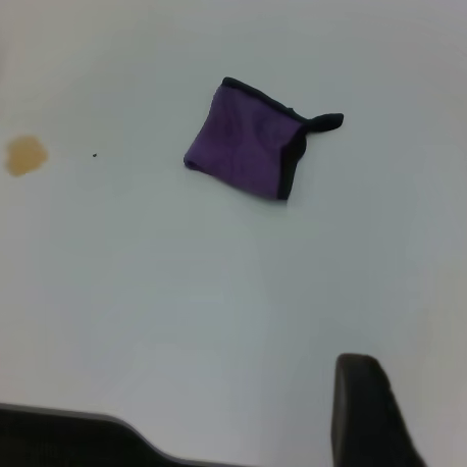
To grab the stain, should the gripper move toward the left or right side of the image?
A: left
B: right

A

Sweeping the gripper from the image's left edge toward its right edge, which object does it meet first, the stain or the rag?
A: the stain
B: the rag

A

